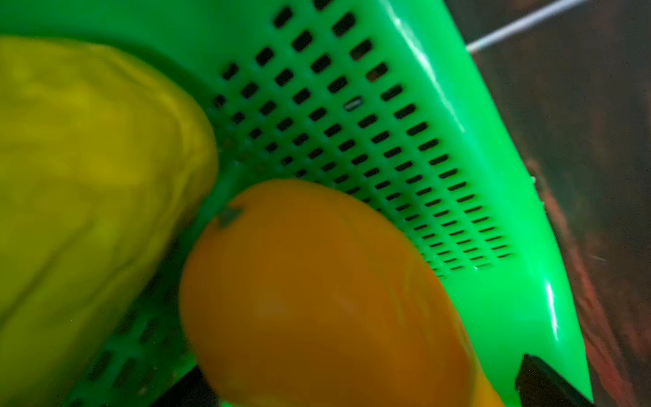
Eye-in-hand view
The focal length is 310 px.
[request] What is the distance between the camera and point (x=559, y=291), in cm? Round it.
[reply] Somewhere near 13 centimetres.
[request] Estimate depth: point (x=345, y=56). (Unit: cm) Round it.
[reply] Approximately 8 centimetres.
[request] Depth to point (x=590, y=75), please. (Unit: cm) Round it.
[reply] It's 8 centimetres away.
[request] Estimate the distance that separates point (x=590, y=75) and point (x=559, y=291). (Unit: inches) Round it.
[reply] It's about 4 inches.
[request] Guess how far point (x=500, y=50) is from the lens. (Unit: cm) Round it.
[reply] About 8 centimetres.
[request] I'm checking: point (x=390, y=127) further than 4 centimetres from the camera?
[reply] yes
